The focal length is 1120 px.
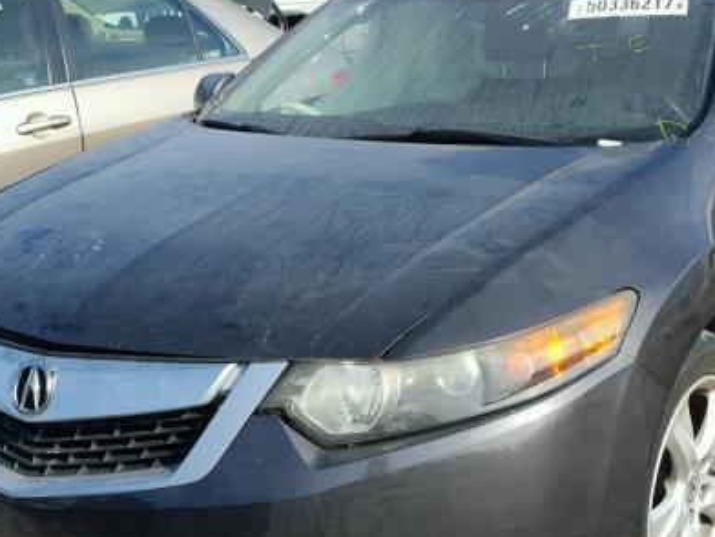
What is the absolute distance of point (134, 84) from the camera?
5.41 m

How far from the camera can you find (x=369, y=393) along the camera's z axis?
6.67ft

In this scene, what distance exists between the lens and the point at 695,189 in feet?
8.62

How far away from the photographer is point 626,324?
220cm

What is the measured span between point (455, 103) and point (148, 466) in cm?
157

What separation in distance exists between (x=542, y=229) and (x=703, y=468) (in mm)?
732

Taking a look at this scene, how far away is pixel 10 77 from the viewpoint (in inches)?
199

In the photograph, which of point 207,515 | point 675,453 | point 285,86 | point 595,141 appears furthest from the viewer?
point 285,86

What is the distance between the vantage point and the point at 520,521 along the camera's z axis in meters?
2.02

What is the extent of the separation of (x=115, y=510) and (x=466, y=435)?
2.16 ft

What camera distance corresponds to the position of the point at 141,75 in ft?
18.0

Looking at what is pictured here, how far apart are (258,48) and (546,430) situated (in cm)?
436

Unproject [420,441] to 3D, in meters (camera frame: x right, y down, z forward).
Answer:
(0.11, 0.31, 2.01)

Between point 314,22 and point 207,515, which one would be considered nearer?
point 207,515

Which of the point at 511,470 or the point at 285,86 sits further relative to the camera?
the point at 285,86

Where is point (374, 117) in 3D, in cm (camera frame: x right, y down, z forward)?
(5, -44, 328)

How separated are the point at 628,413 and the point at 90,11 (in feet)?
13.3

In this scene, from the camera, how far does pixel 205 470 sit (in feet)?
6.60

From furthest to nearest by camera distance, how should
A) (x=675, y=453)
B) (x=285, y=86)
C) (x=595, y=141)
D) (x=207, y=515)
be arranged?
(x=285, y=86) → (x=595, y=141) → (x=675, y=453) → (x=207, y=515)

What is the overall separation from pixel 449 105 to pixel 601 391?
133cm

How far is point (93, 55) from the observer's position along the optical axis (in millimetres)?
5353

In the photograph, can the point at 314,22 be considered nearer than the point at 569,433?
No

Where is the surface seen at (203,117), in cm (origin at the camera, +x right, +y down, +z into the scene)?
(-50, -49, 366)
